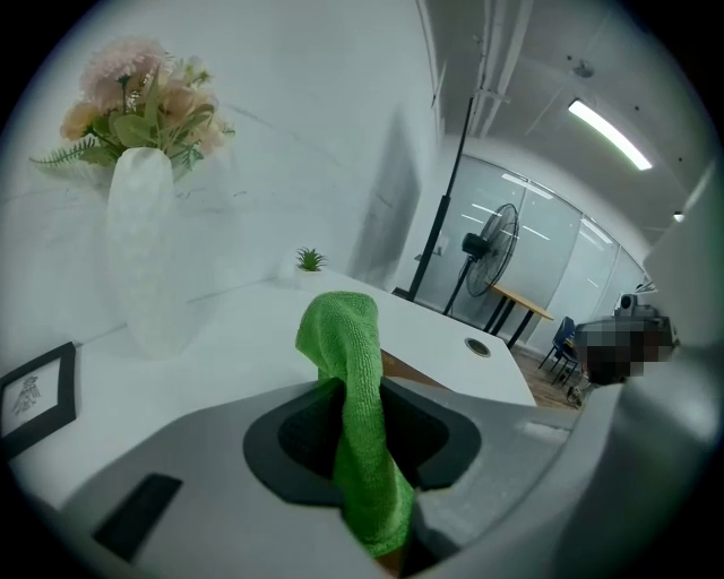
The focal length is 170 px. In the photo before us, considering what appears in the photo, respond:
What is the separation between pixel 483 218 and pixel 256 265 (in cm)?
292.0

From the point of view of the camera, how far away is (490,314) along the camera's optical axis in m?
2.351

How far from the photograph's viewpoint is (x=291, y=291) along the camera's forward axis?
35.1 centimetres

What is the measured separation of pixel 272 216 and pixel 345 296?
12.01 inches

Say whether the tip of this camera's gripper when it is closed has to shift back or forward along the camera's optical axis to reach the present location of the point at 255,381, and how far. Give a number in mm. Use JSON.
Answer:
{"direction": "forward", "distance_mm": 43}

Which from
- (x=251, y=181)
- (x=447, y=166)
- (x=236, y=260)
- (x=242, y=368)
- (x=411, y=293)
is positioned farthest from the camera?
(x=447, y=166)

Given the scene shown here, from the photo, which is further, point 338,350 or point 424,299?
point 424,299

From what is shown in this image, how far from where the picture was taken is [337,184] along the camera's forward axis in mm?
460

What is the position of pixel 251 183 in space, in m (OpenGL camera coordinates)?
(-0.189, 0.186, -0.239)

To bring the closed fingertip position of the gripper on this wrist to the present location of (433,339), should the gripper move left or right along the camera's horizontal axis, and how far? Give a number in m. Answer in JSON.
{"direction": "right", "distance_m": 0.141}

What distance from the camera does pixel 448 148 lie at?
2.005m

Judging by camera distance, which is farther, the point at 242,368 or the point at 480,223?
the point at 480,223

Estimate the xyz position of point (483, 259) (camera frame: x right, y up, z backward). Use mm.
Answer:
(1047, 267, -1262)

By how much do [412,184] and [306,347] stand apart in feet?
5.090

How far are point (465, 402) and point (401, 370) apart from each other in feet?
0.354

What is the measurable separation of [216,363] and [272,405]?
0.157 metres

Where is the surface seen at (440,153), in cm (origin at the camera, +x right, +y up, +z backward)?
(122.6, 211.5, -206.1)

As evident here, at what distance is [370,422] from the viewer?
0.257ft

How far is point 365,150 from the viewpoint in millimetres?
500

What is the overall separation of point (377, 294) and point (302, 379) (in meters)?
0.323

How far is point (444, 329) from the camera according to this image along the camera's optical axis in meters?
0.377

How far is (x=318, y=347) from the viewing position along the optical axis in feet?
0.364

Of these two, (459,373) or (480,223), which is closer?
(459,373)

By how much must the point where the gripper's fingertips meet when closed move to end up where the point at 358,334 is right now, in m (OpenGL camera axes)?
(-0.010, 0.028, 0.011)

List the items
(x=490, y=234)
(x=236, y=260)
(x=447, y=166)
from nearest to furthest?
1. (x=236, y=260)
2. (x=490, y=234)
3. (x=447, y=166)

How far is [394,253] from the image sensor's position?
5.285 ft

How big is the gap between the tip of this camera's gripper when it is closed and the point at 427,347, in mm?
223
